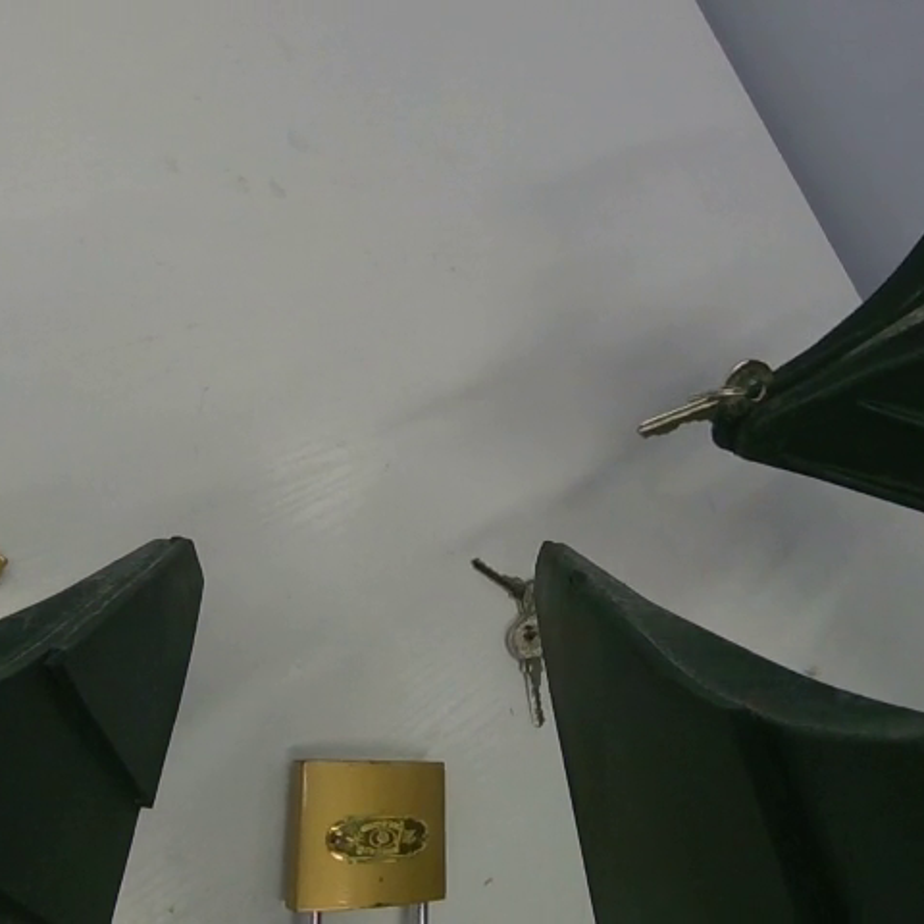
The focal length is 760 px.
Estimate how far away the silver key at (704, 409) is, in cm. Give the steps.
Physical size: about 3.8 cm
Opposite edges: (664, 434), (771, 370)
Size in pixels = sqrt((771 - 664)^2 + (434 - 370)^2) = 125 px
Depth = focal length * physical size / size in pixels = 760 * 3.8 / 125 = 23.1 cm
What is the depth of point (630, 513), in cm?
38.1
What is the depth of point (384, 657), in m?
0.29
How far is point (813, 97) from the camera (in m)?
0.63
